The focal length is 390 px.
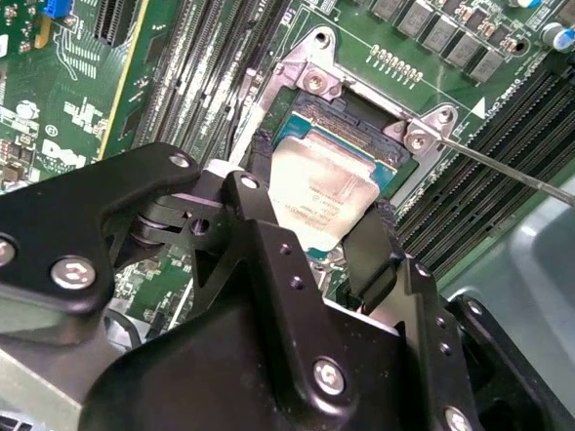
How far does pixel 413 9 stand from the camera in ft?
0.407

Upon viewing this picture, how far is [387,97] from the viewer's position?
14.7 centimetres

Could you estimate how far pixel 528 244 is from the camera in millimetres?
171

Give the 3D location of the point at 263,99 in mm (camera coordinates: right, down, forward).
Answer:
(-9, -45, 150)

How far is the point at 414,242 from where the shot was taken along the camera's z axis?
7.26 inches

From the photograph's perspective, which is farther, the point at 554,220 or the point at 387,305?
the point at 554,220

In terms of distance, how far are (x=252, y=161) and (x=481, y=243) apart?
0.397 ft

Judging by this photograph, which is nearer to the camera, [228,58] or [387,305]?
[387,305]

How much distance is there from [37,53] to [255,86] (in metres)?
0.084

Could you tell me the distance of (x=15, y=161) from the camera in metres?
0.175

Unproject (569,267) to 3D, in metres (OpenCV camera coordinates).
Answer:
(0.110, 0.020, 0.150)

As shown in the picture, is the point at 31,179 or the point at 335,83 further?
the point at 31,179

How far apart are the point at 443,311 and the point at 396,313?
0.012 meters

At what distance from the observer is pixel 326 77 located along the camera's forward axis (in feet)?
0.458

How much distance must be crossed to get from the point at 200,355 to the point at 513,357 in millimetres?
81

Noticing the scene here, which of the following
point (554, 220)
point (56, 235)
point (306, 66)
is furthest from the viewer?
point (554, 220)

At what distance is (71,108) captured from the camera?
6.25 inches

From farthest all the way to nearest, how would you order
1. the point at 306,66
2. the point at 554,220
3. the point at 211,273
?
the point at 554,220 → the point at 306,66 → the point at 211,273

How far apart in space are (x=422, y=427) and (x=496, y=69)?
127mm

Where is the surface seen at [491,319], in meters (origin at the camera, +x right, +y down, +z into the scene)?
(0.059, 0.030, 0.112)

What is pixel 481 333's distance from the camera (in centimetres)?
10.3

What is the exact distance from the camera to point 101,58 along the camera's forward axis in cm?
14.6

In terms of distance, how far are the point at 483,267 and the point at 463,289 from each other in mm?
15
